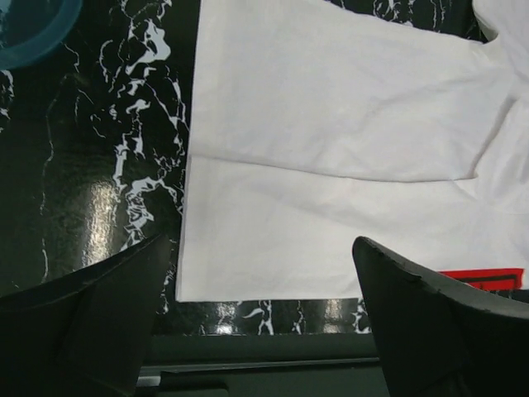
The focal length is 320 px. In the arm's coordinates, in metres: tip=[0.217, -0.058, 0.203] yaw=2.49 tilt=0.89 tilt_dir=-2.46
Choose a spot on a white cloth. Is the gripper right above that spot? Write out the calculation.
White cloth: pixel (344, 126)
Going straight down, the gripper lands at: (209, 218)
Offset right in the picture ≈ 0.154 m
Offset up in the picture ≈ 0.107 m
Picture right, in the arm's axes = (cos(yaw), sin(yaw)) = (cos(2.49), sin(2.49)) = (-0.795, 0.606)
Picture up, in the arm's axes = (-sin(yaw), cos(yaw)) = (-0.606, -0.795)
Move = offset right × picture right + offset up × picture up = 0.154 × (-0.795, 0.606) + 0.107 × (-0.606, -0.795) = (-0.187, 0.008) m
Goal = tip + move = (0.217, -0.058) + (-0.187, 0.008) = (0.030, -0.050) m
Length of the move = √((-0.187)² + 0.008²) = 0.187 m
Lined up (within 0.02 m)? 0.187 ≥ 0.02, so no
